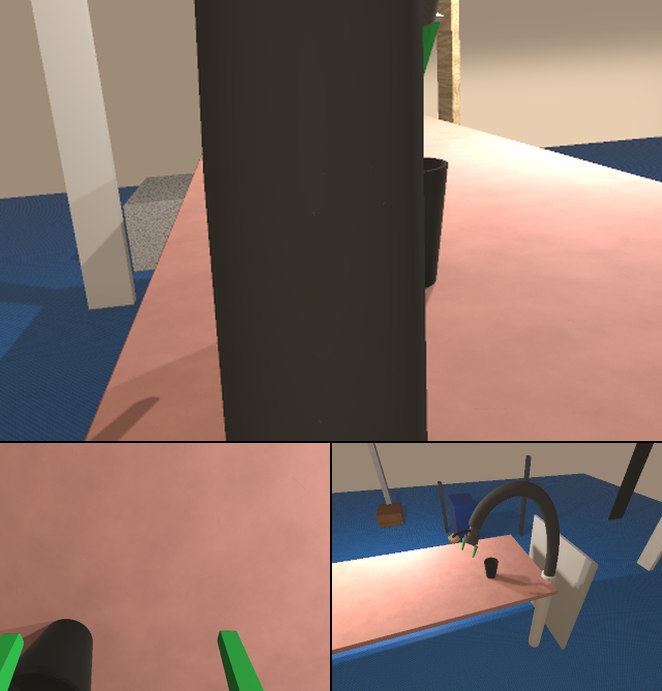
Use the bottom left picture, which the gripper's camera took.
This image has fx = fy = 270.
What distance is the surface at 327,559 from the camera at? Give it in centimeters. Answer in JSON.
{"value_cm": 30.8}

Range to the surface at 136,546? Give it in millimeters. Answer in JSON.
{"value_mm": 278}

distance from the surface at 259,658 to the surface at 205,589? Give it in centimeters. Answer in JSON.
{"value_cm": 11.8}

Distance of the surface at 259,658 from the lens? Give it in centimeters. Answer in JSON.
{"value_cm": 33.6}

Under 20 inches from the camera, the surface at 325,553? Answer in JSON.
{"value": true}

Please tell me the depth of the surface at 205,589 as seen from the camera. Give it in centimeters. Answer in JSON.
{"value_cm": 30.2}

